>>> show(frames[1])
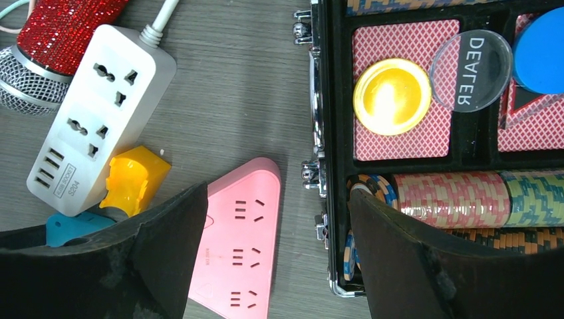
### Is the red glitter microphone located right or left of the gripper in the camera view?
left

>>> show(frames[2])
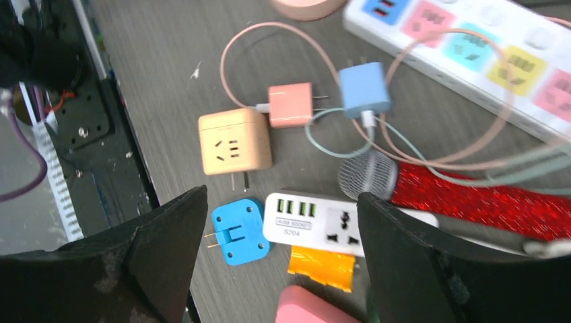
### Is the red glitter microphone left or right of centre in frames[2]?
right

